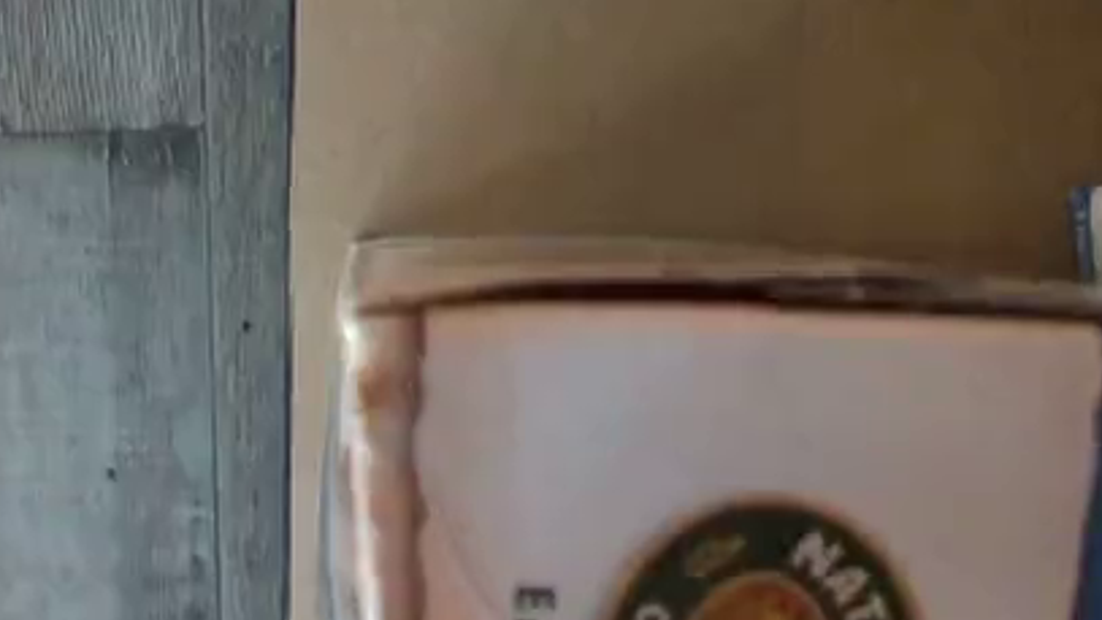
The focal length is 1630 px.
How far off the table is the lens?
12 in
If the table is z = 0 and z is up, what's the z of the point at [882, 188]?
0 in
